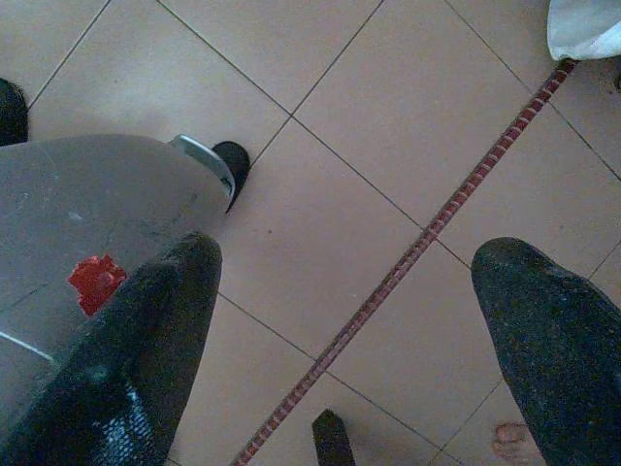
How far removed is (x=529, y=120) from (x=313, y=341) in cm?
52.2

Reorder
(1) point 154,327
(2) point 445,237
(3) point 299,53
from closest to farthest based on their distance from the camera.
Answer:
(1) point 154,327 → (3) point 299,53 → (2) point 445,237

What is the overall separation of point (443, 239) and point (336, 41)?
366mm

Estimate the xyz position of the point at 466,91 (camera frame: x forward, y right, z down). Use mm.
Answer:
(623, 252, -216)

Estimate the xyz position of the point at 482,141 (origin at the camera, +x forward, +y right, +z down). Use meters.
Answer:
(0.645, 0.288, -0.142)

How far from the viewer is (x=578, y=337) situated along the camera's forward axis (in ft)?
0.207

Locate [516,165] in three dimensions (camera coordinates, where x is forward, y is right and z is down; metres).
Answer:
(0.658, 0.352, -0.103)

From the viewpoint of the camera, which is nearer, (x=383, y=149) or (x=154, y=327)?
(x=154, y=327)

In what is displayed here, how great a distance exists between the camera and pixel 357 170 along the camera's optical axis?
636 millimetres

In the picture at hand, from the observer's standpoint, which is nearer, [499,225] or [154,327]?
[154,327]

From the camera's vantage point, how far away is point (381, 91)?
1.993ft

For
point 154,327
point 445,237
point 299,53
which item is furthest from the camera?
point 445,237

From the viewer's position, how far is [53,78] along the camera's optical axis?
547 millimetres

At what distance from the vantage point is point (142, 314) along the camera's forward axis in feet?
0.209

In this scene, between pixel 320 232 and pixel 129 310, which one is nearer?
pixel 129 310

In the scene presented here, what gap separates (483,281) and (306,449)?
745 millimetres

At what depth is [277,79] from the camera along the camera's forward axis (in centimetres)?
58.5

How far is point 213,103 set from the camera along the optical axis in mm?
585

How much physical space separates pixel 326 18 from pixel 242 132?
0.688 feet

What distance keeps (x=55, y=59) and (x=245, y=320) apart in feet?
1.572

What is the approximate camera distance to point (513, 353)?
0.081m

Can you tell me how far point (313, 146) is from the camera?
0.620 m

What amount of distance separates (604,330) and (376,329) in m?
0.654
